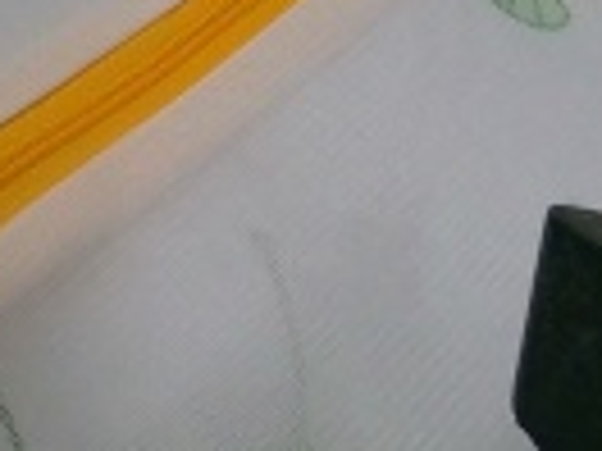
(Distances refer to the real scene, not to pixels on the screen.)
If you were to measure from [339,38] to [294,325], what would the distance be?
0.159 feet

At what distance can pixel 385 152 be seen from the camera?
0.15 metres

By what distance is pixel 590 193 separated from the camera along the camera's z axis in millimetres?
151

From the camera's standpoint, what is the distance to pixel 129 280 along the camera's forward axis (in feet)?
0.43

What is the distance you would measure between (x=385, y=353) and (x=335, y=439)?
0.01 m

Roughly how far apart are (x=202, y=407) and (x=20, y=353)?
24mm

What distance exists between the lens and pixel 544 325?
10.2cm

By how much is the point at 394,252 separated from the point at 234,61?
38 mm

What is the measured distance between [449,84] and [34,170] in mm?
63

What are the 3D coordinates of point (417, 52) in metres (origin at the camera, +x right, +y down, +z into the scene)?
(0.017, -0.026, 0.158)

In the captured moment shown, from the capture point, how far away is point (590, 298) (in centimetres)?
9.6

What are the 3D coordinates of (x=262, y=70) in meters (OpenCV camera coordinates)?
(-0.006, -0.023, 0.151)

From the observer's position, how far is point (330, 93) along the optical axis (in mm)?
151

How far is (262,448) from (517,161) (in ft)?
0.19

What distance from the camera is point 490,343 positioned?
0.14 metres

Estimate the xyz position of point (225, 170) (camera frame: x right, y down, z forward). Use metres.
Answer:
(-0.011, -0.008, 0.141)

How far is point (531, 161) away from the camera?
152 millimetres

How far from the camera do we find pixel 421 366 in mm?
133

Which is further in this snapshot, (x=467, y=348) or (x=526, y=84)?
(x=526, y=84)
